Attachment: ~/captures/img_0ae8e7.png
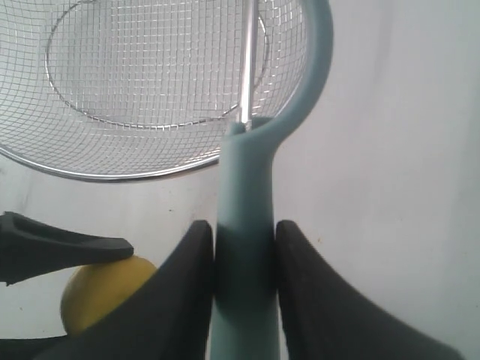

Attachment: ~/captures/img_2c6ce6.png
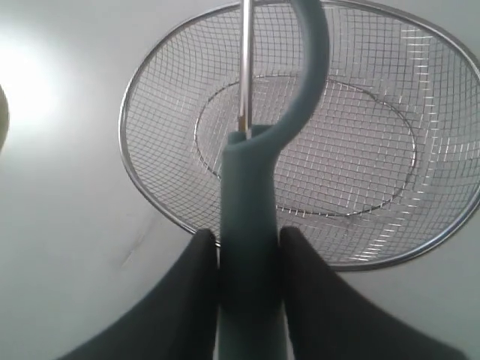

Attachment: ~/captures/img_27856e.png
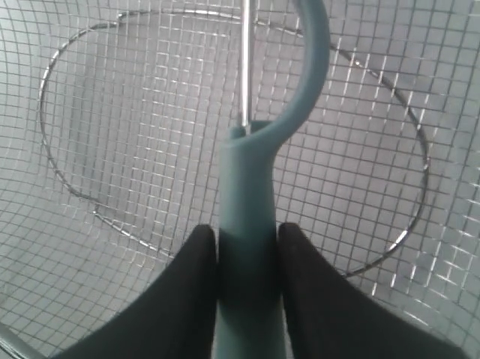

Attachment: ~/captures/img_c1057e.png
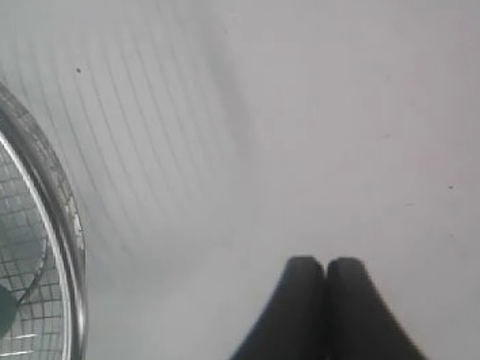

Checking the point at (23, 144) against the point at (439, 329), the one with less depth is the point at (23, 144).
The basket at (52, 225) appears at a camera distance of twenty centimetres.
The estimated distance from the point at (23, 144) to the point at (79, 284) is five centimetres.
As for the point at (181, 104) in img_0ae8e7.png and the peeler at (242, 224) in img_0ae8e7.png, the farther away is the point at (181, 104) in img_0ae8e7.png.
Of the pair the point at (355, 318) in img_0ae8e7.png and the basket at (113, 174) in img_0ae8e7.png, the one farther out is the basket at (113, 174) in img_0ae8e7.png.
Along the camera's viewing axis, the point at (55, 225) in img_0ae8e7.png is thirty-five centimetres out.
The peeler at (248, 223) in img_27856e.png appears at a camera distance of ten centimetres.
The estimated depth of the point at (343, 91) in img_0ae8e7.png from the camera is twenty-eight centimetres.
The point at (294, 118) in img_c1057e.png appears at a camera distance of twenty-four centimetres.
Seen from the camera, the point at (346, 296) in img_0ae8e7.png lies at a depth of eight centimetres.
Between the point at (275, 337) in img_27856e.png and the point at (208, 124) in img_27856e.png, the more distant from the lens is the point at (208, 124) in img_27856e.png.
